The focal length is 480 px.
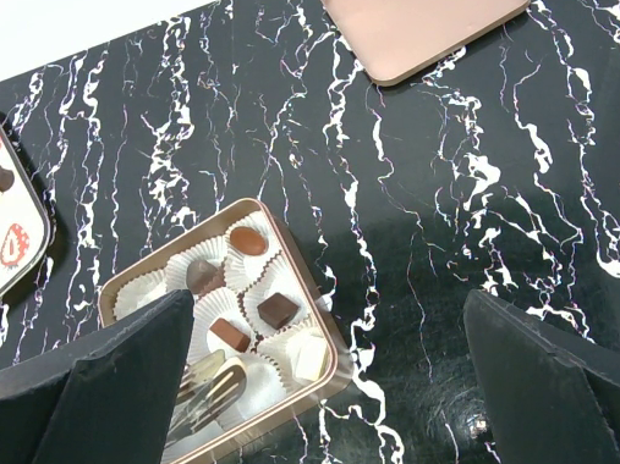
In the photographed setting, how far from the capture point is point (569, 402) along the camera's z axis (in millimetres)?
81

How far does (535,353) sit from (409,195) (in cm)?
36.2

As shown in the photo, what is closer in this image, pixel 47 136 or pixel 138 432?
pixel 138 432

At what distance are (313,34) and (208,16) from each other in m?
0.169

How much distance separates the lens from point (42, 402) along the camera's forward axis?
0.074 m

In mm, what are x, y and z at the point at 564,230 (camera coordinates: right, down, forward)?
(212, -2, 388)

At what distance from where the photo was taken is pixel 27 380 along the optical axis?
0.081 meters

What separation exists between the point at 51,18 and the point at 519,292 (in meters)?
0.709

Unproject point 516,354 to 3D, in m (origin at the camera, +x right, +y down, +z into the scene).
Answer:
(0.046, 0.028, 0.104)

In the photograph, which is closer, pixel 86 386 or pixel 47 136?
pixel 86 386

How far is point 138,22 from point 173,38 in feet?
0.244

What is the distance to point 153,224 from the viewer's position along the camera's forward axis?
542mm

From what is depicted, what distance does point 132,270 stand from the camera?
46.0cm

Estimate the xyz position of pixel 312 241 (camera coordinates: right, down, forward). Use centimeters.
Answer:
(0.3, 0.9, 46.6)

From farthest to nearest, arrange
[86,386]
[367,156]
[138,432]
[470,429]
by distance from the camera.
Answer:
1. [367,156]
2. [470,429]
3. [138,432]
4. [86,386]

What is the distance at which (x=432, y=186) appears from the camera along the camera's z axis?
1.458 ft

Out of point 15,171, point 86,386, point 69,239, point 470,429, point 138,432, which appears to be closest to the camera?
point 86,386

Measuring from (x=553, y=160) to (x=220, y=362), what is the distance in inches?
13.63

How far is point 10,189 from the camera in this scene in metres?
0.637

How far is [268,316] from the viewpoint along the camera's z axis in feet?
1.402

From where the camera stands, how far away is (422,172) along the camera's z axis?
45.3 centimetres

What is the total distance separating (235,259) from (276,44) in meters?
0.282

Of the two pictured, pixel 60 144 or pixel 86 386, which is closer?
pixel 86 386
